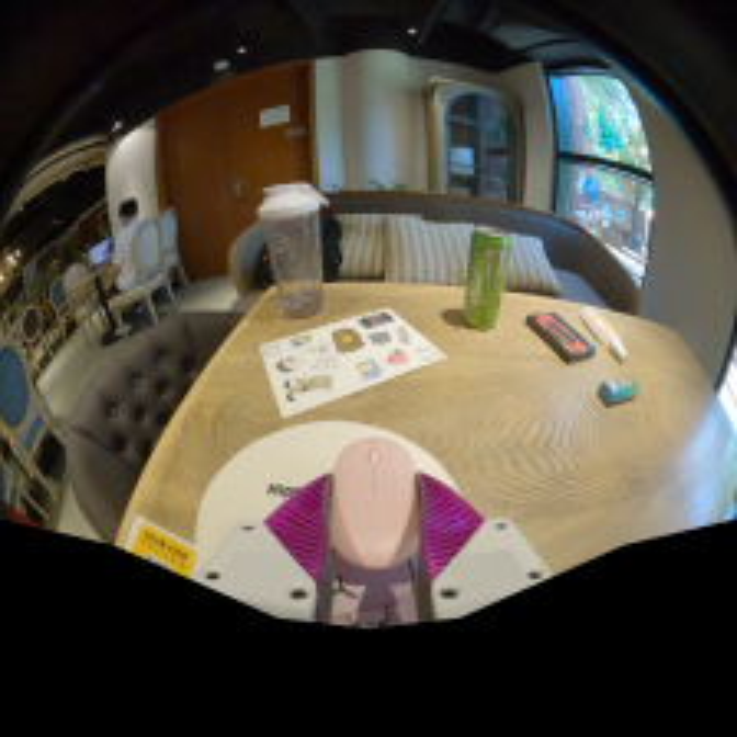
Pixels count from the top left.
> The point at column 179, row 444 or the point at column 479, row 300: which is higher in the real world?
the point at column 479, row 300
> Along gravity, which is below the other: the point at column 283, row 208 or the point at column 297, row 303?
the point at column 297, row 303
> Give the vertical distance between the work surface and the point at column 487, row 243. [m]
about 0.14 metres
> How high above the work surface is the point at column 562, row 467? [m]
about 0.00 metres
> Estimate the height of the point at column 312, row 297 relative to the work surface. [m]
about 0.03 metres
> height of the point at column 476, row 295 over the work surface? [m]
about 0.06 metres
